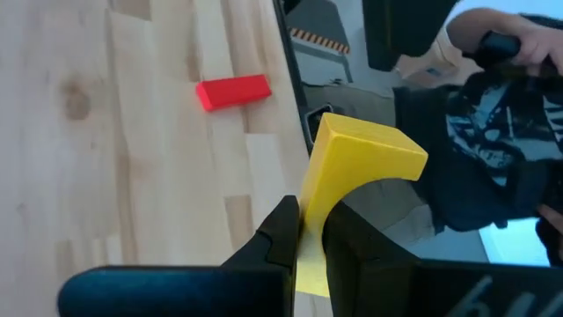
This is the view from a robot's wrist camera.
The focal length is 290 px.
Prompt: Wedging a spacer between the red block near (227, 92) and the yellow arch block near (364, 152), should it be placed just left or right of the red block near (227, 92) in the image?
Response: Right

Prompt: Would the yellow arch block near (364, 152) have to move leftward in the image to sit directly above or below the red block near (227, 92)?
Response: Yes

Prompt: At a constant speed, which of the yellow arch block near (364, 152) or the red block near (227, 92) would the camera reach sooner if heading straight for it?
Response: The yellow arch block

